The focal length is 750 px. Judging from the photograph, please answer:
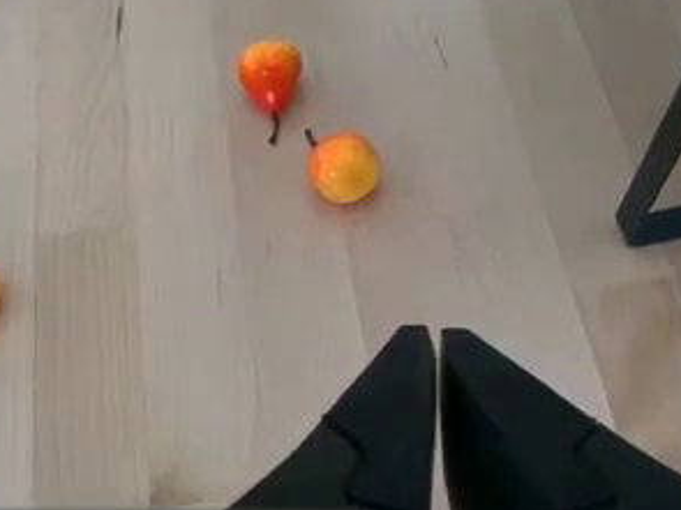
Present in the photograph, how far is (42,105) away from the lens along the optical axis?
38.4 centimetres

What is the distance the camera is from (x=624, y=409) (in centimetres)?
30.2

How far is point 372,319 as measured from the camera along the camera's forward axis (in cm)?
32.5

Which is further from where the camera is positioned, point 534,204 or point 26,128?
point 26,128

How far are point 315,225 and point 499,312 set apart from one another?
9.2 centimetres

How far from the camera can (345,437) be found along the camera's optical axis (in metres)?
0.07

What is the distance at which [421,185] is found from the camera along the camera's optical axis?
35.1cm

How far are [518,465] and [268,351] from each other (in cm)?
25.8

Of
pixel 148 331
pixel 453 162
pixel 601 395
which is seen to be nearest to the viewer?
pixel 601 395

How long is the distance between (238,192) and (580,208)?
0.521 ft

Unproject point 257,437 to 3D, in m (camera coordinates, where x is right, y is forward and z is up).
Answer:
(-0.033, 0.308, -0.074)

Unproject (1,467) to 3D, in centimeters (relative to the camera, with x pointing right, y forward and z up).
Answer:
(-13.7, 31.0, -8.6)

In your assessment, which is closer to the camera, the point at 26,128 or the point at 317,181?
the point at 317,181

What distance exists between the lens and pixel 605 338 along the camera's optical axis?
31.5 cm

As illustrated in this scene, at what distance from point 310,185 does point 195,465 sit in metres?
0.13

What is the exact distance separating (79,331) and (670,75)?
0.31m

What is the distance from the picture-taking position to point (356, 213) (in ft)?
1.14

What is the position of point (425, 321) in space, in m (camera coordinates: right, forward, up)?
(0.037, 0.323, -0.029)

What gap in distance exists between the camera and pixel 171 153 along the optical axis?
367 millimetres

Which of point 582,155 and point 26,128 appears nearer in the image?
point 582,155

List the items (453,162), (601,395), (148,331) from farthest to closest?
1. (453,162)
2. (148,331)
3. (601,395)

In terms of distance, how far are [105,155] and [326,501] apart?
1.101ft

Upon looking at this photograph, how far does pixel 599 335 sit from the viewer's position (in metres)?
0.32
